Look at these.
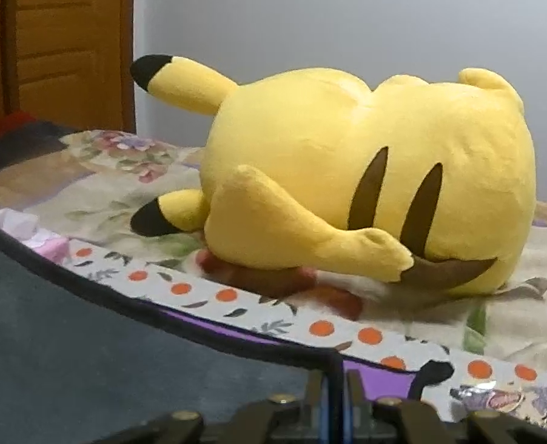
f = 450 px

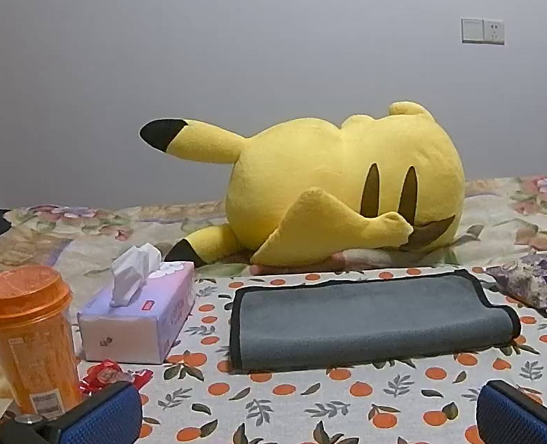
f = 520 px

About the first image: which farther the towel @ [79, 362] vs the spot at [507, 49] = spot at [507, 49]
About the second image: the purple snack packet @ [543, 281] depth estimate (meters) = 0.58
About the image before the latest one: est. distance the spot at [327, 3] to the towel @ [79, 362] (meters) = 1.54
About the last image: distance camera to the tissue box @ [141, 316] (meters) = 0.50
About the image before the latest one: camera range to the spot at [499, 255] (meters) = 0.40
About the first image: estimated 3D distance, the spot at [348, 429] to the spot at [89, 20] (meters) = 1.89
